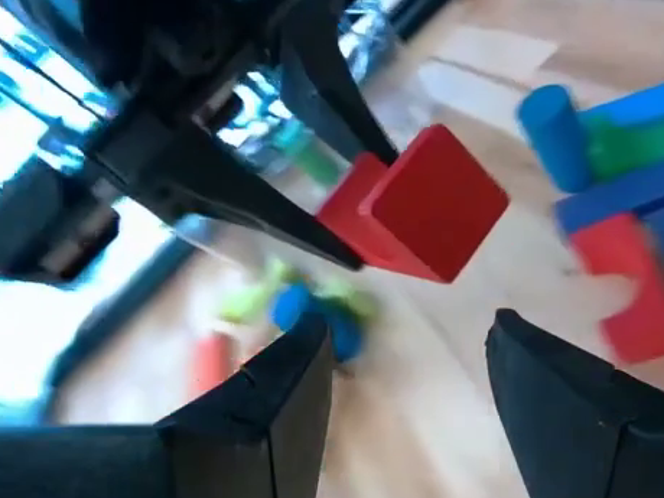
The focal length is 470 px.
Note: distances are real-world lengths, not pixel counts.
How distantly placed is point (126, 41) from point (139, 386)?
0.445 m

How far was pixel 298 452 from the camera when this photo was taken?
0.234 feet

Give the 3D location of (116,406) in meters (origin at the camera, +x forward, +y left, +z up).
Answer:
(0.519, 0.233, -0.171)

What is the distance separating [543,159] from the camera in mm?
263

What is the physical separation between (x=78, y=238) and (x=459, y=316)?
8.00 inches

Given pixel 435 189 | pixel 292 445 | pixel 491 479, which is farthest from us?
pixel 491 479

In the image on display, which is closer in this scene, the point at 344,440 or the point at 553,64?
the point at 344,440

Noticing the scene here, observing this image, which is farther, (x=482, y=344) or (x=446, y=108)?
(x=446, y=108)

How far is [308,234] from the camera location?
0.535 ft

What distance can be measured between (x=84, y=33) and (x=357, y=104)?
0.088 m

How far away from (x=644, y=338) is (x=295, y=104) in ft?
0.567

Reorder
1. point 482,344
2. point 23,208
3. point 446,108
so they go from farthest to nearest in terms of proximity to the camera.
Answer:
point 446,108 > point 482,344 > point 23,208

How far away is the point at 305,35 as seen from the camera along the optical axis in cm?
15.9

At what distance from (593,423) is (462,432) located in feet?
0.628

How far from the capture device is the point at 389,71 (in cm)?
38.8

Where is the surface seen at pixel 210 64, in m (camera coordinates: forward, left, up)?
(0.162, 0.041, 0.063)

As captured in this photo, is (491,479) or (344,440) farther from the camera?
(344,440)

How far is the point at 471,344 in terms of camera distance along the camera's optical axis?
26.2cm

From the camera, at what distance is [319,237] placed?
0.537ft

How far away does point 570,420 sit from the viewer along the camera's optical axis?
0.067 meters

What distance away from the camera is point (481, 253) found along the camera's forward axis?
295 millimetres

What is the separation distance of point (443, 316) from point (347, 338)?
0.067 meters

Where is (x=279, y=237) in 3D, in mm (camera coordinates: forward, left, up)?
(170, 19, 4)
